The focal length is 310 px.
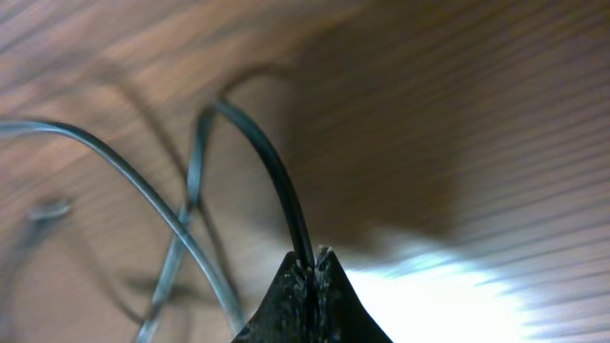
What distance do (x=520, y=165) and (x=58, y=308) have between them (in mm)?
219

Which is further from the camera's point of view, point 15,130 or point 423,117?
point 15,130

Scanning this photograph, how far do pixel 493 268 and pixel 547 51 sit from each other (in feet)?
0.222

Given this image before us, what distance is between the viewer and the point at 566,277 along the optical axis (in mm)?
95

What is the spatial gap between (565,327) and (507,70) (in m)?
0.082

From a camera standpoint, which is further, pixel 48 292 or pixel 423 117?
pixel 48 292

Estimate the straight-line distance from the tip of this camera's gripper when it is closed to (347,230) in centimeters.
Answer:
2.7

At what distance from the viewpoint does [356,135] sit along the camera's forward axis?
0.349ft

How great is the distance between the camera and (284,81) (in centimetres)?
11.1

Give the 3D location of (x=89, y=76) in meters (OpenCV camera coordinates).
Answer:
(-0.094, -0.041, 0.135)

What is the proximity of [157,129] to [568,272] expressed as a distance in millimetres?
154

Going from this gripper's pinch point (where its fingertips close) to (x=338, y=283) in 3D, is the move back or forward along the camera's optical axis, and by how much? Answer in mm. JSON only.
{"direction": "back", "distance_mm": 20}

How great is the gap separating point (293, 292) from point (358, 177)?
0.168 ft

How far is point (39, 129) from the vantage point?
0.147m

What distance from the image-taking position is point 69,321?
160mm

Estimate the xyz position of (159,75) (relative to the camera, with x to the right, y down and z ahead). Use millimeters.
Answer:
(-58, -38, 125)

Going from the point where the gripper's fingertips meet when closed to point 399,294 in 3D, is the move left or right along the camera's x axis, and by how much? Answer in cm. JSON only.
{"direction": "right", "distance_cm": 3.5}

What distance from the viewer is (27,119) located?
5.85 inches

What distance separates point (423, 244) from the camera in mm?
105

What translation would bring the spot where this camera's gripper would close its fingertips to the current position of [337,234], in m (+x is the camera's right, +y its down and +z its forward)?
(0.013, -0.011, 0.018)

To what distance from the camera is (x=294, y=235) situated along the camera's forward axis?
0.382 feet

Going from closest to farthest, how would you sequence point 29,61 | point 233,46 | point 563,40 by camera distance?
point 563,40, point 233,46, point 29,61

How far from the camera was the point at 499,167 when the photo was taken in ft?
0.314

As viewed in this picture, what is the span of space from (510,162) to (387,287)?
0.058 m

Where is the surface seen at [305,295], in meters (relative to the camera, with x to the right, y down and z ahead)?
(0.001, 0.028, 0.069)

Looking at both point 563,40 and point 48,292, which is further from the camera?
point 48,292

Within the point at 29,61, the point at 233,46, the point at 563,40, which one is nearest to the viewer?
the point at 563,40
